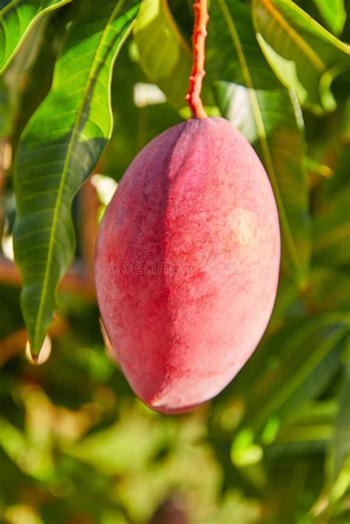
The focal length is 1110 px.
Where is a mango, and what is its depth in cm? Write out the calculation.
Location: (188, 264)
Edge pixels: (168, 412), (206, 118)
Size in pixels = √((206 − 168)² + (412 − 118)²) = 296 px
True size ≈ 13.0 cm
Distance = focal length × true size / size in pixels = 1110 × 13.0 / 296 = 48.8 cm
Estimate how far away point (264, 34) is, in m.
0.557
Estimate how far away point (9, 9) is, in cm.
50.0
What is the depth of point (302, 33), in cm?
55.2
